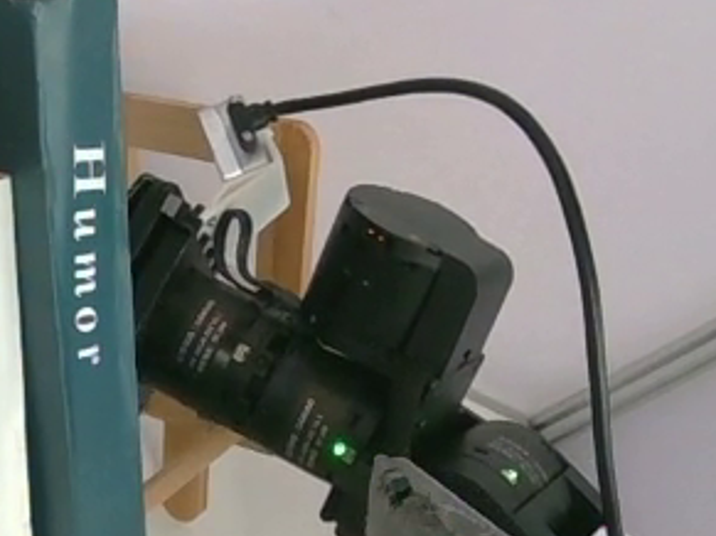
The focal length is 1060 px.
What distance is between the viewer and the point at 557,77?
2.650ft

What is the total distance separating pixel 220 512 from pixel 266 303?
0.33 meters

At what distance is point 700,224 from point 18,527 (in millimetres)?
739

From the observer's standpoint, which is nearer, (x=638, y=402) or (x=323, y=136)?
(x=323, y=136)

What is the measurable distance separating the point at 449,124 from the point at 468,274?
1.460 feet

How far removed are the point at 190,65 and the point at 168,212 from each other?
1.088 feet

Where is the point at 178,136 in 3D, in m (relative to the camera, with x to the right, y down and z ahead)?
(-0.104, -0.075, 0.604)

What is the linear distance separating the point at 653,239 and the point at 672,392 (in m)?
0.21

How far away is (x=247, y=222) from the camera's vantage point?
45.2cm

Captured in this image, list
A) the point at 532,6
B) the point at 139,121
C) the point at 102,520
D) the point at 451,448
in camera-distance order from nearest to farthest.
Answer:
the point at 102,520
the point at 451,448
the point at 139,121
the point at 532,6

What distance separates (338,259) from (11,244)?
12.9 centimetres

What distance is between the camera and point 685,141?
0.88m

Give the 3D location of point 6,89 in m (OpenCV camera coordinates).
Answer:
(-0.106, -0.054, 0.310)

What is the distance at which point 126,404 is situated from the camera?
14.82 inches

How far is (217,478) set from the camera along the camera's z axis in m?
0.74

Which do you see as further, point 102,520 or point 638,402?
point 638,402

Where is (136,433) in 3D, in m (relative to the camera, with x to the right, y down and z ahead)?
(-0.083, 0.062, 0.385)

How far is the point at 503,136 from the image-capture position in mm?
836

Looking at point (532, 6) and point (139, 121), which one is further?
point (532, 6)

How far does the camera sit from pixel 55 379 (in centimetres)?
34.5

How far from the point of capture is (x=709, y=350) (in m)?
1.08

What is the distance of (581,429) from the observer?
116.4cm

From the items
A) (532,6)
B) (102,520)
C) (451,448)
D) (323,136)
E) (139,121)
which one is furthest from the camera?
(323,136)
